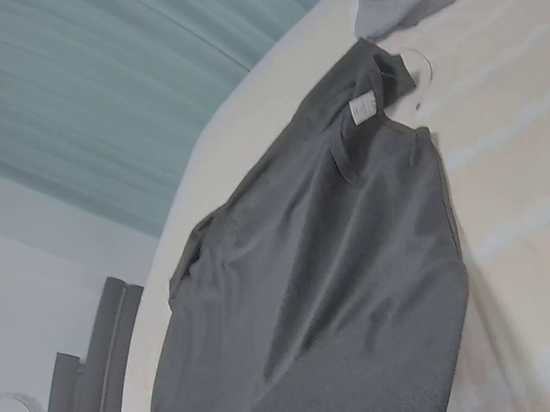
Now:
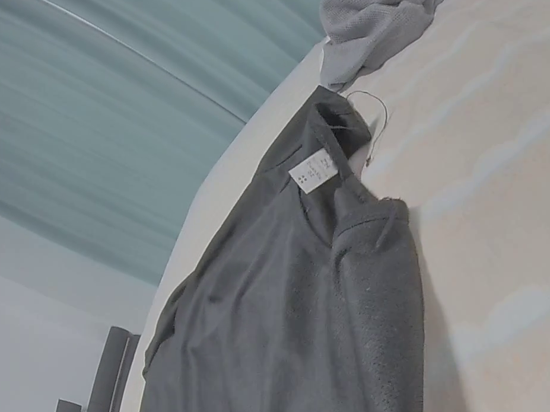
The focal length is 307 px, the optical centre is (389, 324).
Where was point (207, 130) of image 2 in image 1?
[210, 77]
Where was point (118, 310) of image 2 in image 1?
[114, 261]
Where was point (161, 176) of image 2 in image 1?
[161, 125]
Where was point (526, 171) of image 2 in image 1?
out of view
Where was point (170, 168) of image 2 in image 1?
[171, 116]
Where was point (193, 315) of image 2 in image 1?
[227, 241]
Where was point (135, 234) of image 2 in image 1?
[133, 184]
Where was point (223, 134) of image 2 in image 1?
[227, 82]
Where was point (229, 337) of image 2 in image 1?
[286, 250]
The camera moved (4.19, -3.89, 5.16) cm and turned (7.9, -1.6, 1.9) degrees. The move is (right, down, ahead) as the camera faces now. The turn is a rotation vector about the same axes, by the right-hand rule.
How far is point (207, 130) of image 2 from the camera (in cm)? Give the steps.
Same point in image 1: (210, 77)
Lens distortion: too large to triangulate
Depth ≈ 134.1 cm
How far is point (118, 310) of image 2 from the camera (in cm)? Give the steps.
Same point in image 1: (114, 261)
Lens distortion: too large to triangulate
Depth ≈ 193.9 cm
